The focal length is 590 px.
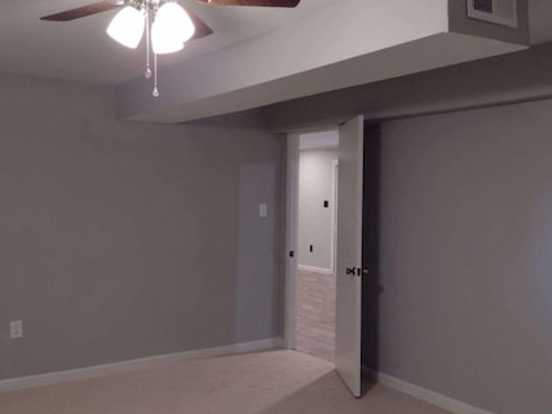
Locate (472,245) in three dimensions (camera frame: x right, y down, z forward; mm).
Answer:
(1236, 240, 3717)

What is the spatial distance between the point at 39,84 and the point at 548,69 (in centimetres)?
332

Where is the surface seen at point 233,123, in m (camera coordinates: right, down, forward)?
(-0.37, -0.73, 5.11)

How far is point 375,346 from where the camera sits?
442 cm

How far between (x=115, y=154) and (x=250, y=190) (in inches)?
50.3

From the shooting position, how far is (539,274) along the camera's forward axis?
334 centimetres

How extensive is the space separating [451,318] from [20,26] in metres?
3.06

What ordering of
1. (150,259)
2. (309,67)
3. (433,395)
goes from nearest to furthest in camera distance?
(309,67)
(433,395)
(150,259)

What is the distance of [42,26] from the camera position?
2.86m

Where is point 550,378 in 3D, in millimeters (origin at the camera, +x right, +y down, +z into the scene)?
(1517, 948, 3288)

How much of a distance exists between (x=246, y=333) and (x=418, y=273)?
183 centimetres

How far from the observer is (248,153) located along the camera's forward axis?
17.2 feet

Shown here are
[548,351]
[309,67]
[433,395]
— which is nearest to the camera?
[309,67]

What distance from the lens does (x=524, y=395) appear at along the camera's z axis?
134 inches

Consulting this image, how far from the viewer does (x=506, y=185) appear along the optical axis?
351 cm

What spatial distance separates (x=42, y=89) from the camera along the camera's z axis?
4.18 meters

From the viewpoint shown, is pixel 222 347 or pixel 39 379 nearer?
pixel 39 379

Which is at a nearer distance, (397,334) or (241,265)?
(397,334)

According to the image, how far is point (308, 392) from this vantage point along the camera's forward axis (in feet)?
13.5

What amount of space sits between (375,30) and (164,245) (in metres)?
2.99

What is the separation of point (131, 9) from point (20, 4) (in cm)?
79

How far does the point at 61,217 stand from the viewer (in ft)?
14.1

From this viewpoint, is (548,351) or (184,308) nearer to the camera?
(548,351)
